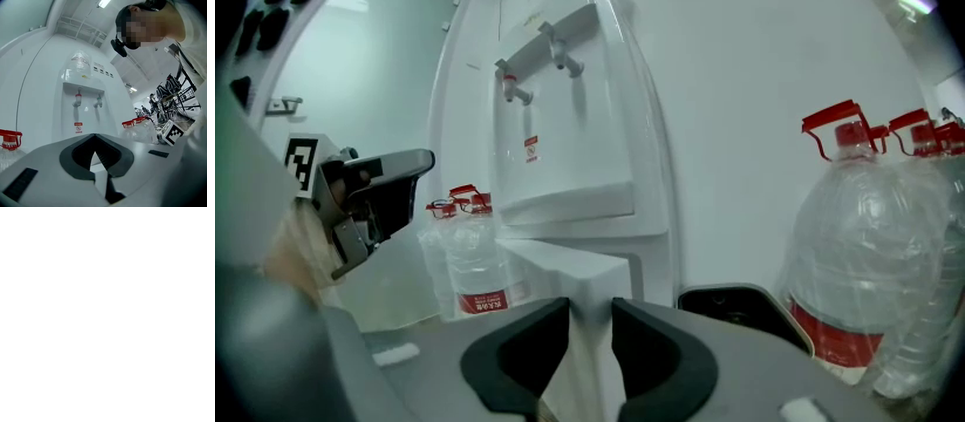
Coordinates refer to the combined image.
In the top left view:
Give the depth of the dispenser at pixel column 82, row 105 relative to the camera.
about 0.29 m
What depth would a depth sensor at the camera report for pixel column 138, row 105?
about 6.88 m
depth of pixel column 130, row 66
about 3.51 m
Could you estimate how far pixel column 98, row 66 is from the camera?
about 1.09 m
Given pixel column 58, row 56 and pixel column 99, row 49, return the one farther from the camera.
pixel column 99, row 49
